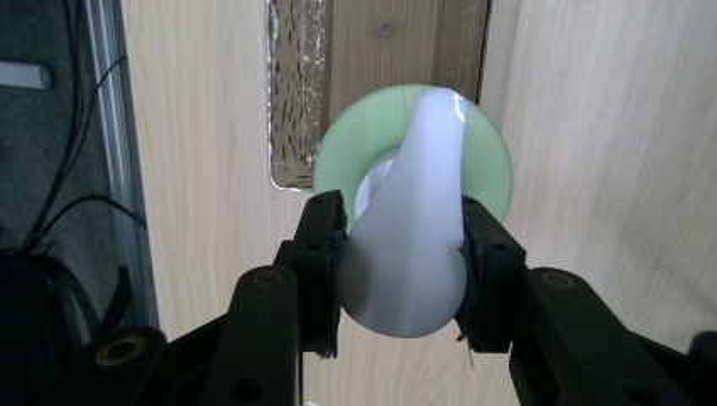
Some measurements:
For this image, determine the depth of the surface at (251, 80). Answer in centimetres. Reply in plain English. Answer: About 35.7 cm.
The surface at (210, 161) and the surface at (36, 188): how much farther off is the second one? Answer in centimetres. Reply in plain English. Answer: Roughly 85.6 cm.
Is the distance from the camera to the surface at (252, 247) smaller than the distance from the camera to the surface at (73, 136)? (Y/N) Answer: Y
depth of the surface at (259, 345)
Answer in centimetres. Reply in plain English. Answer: Approximately 5.5 cm.
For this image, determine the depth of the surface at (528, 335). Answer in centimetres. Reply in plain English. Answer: Depth: 7.1 cm.
